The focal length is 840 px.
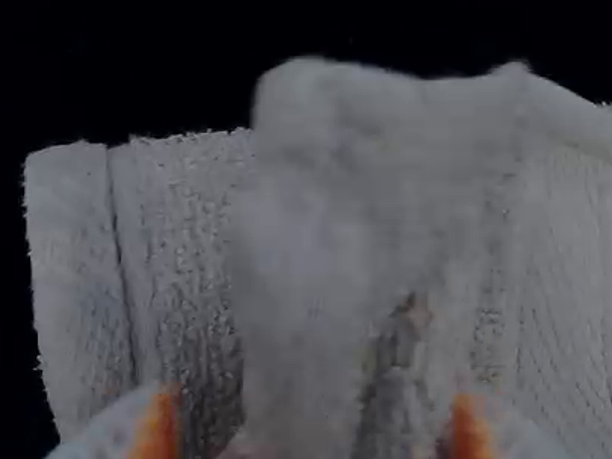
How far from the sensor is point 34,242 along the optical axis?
0.514ft

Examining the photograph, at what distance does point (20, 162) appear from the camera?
166 millimetres

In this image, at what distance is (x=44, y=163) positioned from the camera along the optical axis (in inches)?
6.41

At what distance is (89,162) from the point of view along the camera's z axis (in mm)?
164

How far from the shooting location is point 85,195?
0.160 meters
